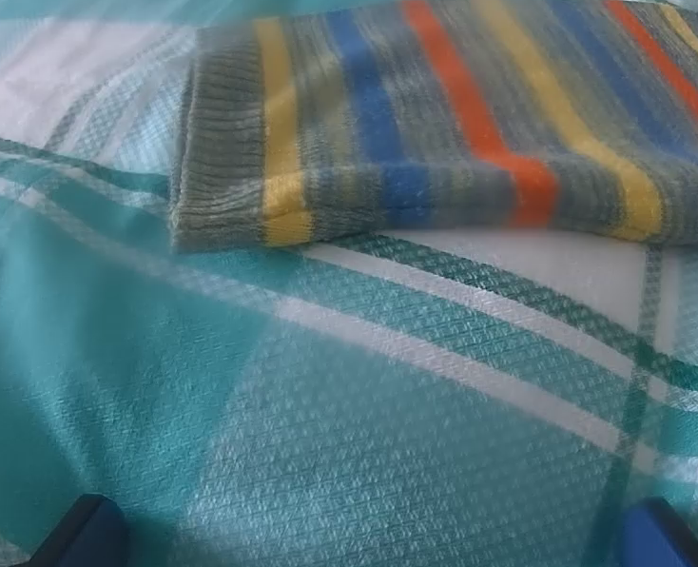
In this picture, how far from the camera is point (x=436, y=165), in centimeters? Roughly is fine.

About 14 centimeters.

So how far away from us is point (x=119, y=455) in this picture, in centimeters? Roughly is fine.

About 10 centimeters.

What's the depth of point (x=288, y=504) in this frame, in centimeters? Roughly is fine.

About 9 centimeters.

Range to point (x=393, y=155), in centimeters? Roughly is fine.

About 14 centimeters.

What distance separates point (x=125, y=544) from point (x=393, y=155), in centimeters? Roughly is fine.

About 11 centimeters.

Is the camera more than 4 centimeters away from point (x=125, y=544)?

Yes.

